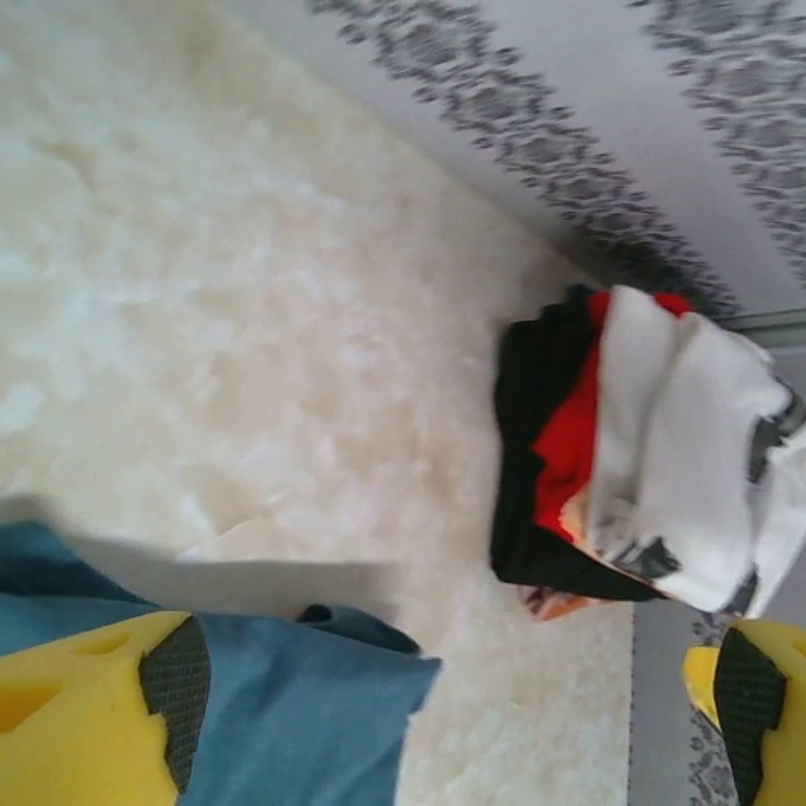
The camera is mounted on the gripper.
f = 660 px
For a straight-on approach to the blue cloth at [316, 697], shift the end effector 66 millimeters to the left and 182 millimeters down.
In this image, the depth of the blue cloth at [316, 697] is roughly 304 millimeters.
